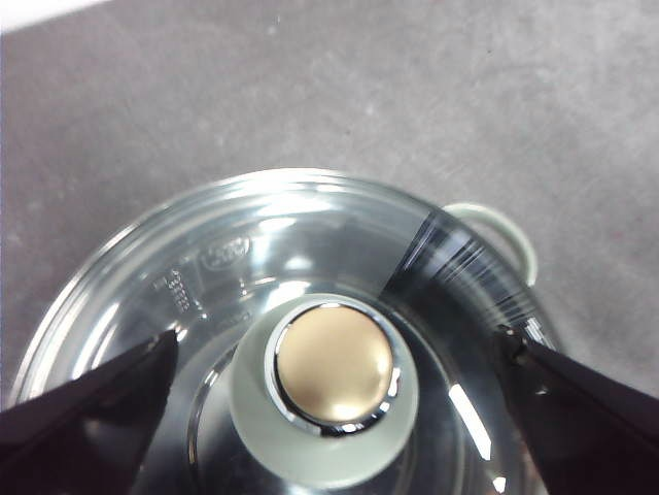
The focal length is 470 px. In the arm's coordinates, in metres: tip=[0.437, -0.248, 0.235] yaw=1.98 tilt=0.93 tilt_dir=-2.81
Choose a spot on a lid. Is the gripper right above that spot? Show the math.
Lid: at (385, 337)
Going straight down, the gripper lands at: (328, 371)
Offset right in the image ≈ 0.021 m
Offset up in the image ≈ 0.013 m
Image right, in the arm's axes = (cos(yaw), sin(yaw)) = (cos(1.98), sin(1.98)) = (-0.398, 0.917)
Image up, in the arm's axes = (-sin(yaw), cos(yaw)) = (-0.917, -0.398)
Move = offset right · image right + offset up · image up = 0.021 · (-0.398, 0.917) + 0.013 · (-0.917, -0.398) = (-0.020, 0.014) m
Target = tip + move = (0.437, -0.248) + (-0.020, 0.014) = (0.417, -0.234) m
Length of the move = √((-0.020)² + 0.014²) = 0.024 m
Lined up (within 0.02 m)? 0.024 ≥ 0.02, so no
